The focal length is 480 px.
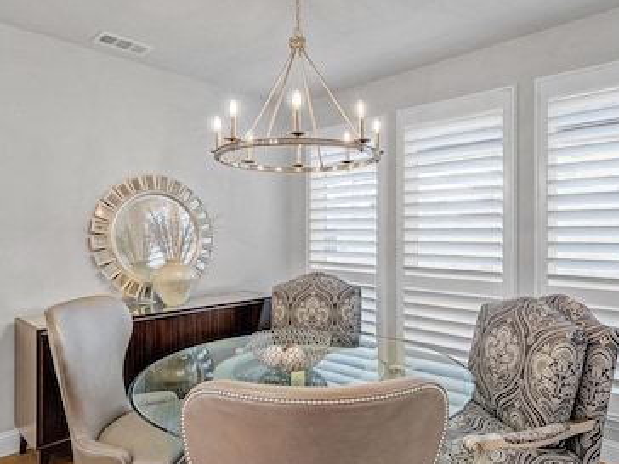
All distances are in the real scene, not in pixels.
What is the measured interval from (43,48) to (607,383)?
11.9 feet

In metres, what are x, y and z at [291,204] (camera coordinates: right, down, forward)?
(-0.17, -0.27, 4.68)

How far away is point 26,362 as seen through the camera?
2834 millimetres

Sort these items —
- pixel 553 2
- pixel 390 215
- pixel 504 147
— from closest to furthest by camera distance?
pixel 553 2, pixel 504 147, pixel 390 215

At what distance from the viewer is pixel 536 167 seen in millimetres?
3010

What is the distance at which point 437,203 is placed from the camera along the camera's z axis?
11.6ft

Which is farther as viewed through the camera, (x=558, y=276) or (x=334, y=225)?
(x=334, y=225)

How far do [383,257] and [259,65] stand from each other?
1.79m

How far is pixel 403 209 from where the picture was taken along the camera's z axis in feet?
12.3

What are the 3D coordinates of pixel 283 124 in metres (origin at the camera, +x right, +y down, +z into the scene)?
(-0.26, -1.07, 4.75)

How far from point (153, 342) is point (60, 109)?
1673mm

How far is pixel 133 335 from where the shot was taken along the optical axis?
10.0 feet

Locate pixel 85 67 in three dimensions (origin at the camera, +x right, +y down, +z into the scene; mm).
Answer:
(-1535, -1135, 3293)

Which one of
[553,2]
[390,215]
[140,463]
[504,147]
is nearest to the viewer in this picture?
[140,463]

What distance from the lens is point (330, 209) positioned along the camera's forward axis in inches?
170

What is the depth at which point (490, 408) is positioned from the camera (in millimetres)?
2308

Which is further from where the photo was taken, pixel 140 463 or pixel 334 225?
pixel 334 225

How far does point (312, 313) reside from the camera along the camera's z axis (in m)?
3.33

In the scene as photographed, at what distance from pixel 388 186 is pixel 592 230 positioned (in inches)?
60.7

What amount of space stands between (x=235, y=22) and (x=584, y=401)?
2.69 m

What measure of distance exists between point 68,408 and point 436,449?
165 centimetres

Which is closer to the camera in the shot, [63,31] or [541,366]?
[541,366]

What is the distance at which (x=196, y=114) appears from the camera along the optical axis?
3.92 meters
